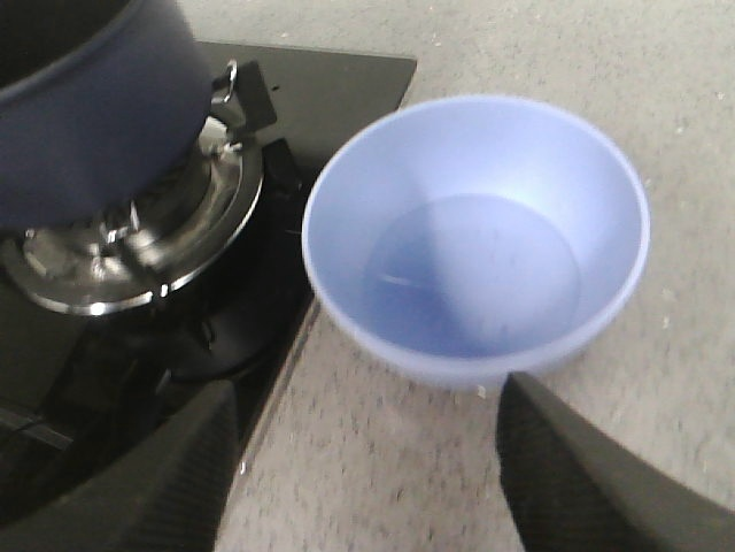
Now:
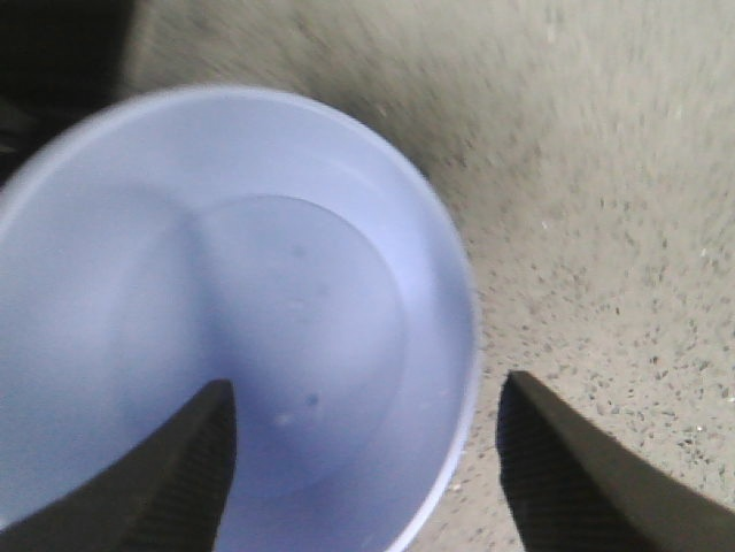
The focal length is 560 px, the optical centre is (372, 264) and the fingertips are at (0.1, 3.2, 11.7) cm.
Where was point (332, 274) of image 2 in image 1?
[521, 249]
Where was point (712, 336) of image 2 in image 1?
out of view
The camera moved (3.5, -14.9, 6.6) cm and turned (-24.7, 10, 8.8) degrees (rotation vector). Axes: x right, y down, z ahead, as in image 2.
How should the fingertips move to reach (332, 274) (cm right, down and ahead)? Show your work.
In image 1: (521, 249)
Lens distortion: small
With the camera's turn undone = (521, 249) rotated by (24.7, -10, -8.8) degrees = (406, -25)
Disparity in y = -25 - 274 = -299 px
Pixels from centre = -25 - 264 = -289 px
Depth = (focal length * move down - pixels from centre * move ahead) / disparity = (560 * (-14.9) - (-289) * 6.6) / (-299) = (-8344 - (-1907.4)) / (-299) = -6436.6 / (-299) = 21.5 cm
Right of the camera = (x - centre x) * depth / focal length = (332 - 372) * 21.5 / 560 = -1.5 cm
Down from the camera = (y - centre y) * depth / focal length = (274 - 264) * 21.5 / 560 = 0.4 cm
Offset = (right, down, depth) - fingertips = (-1.5, 0.4, 21.5) - (0.1, 3.2, 11.7) = (-1.6, -2.8, 9.8) cm
Would the fingertips close on that exact spot? no
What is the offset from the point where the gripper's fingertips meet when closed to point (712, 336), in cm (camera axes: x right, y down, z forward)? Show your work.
In image 1: out of view, so can't triangulate
Depth ~ 21.7 cm
Right of the camera ~ 13.0 cm
Down from the camera ~ 2.8 cm
Offset = (right, down, depth) - fingertips = (13.0, 2.8, 21.7) - (0.1, 3.2, 11.7) = (12.9, -0.4, 10.0) cm
Would the fingertips close on that exact spot? no
